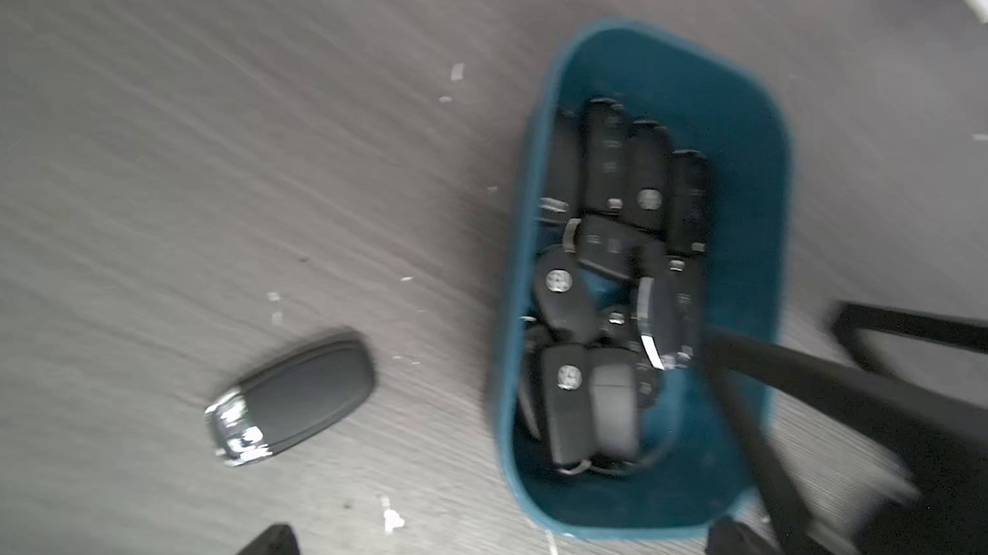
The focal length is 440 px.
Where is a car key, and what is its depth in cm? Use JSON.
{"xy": [650, 140], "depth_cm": 28.2}
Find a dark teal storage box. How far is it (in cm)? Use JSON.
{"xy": [624, 61], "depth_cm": 24.4}
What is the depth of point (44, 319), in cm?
19.9
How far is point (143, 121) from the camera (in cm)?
21.2
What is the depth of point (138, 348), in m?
0.21
